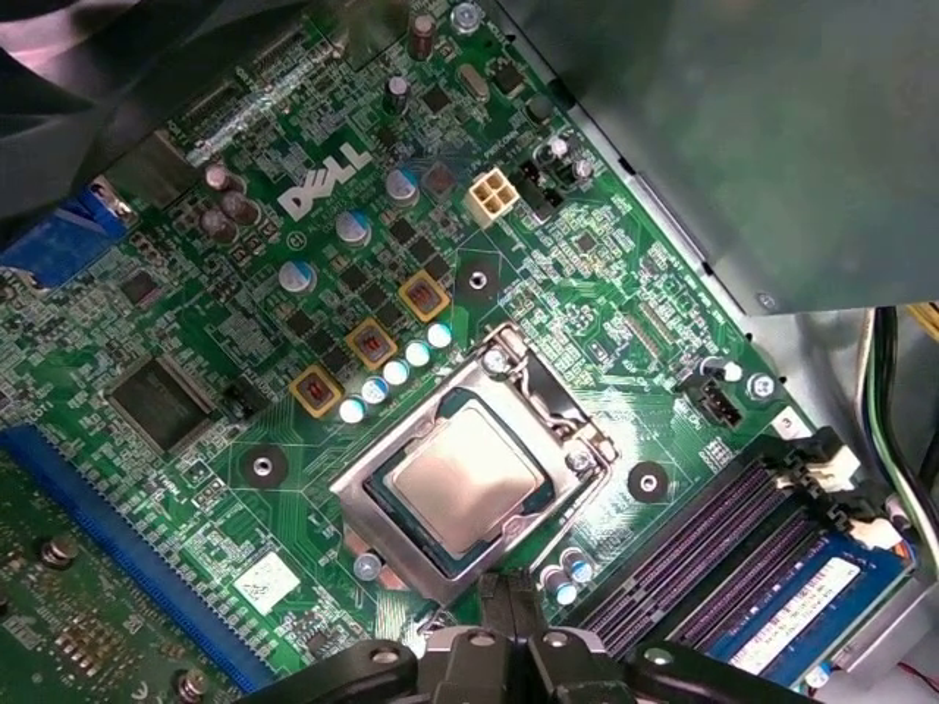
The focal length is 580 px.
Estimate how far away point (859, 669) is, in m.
0.18
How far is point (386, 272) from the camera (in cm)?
15.6
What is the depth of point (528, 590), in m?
0.14
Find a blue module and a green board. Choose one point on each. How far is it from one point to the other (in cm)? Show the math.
Blue module: at (853, 583), depth ≈ 14.8 cm
Green board: at (608, 301), depth ≈ 16.4 cm
Difference in the image plane ≈ 9.5 cm
Depth difference = 16.4 - 14.8 = 1.6 cm
Distance = sqrt(difference in the image plane^2 + depth difference^2) = sqrt(9.5^2 + 1.6^2) = 9.6 cm
